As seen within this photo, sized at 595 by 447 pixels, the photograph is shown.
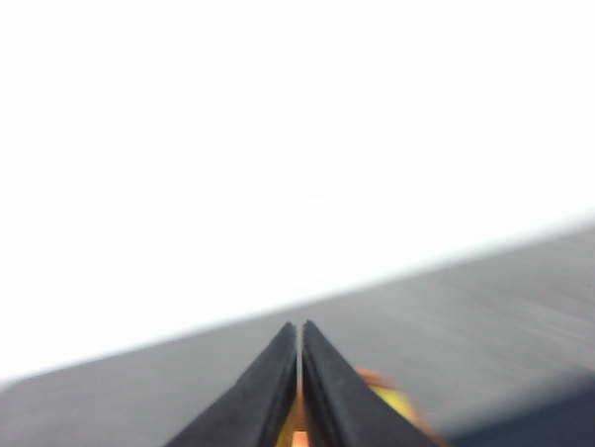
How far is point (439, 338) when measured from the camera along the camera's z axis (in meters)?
0.665

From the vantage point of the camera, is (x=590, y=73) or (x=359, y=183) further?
(x=590, y=73)

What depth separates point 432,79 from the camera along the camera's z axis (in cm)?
75.6

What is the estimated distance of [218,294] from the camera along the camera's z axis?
74.3cm

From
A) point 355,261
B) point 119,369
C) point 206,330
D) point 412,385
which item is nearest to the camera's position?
point 412,385

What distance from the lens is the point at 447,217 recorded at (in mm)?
849

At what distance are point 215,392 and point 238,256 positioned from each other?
215mm

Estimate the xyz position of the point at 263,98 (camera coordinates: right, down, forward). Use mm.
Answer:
(-51, -188, 676)

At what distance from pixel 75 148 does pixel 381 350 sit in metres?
0.514

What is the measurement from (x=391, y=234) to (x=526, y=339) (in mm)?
277

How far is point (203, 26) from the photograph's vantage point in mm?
626

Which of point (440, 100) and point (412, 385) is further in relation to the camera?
point (440, 100)

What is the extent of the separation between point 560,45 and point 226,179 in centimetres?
65.3

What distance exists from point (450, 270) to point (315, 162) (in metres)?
0.350

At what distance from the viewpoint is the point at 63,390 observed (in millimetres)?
649

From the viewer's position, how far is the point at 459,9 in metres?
0.737

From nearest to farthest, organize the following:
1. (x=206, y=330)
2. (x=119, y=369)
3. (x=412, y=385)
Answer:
(x=412, y=385), (x=119, y=369), (x=206, y=330)

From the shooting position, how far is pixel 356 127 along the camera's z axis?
2.406 feet

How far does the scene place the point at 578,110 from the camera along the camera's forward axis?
875mm

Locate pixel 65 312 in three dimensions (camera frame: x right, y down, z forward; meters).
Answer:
(-0.342, 0.132, 0.667)

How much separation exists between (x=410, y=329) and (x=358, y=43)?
17.74 inches

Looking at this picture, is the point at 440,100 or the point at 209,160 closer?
the point at 209,160

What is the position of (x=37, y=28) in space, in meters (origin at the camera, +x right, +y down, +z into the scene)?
(-0.326, -0.245, 0.568)
